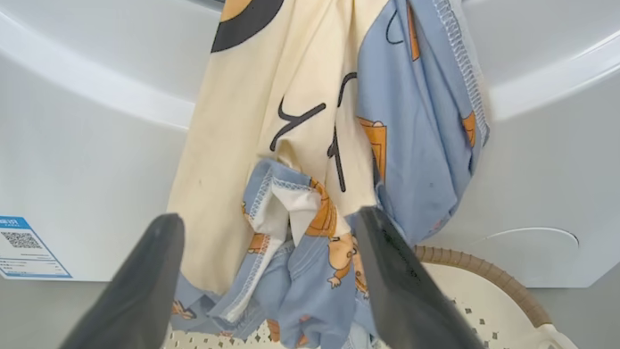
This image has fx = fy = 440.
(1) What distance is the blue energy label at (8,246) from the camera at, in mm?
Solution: 362 millimeters
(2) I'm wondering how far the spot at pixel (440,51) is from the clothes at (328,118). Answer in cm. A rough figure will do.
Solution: 7 centimeters
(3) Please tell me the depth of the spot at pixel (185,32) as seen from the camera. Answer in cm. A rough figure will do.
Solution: 23 centimeters
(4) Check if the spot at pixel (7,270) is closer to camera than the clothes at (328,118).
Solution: nope
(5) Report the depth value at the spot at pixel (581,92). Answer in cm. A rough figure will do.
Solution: 26 centimeters
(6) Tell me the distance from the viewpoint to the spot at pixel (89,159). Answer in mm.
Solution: 281 millimeters
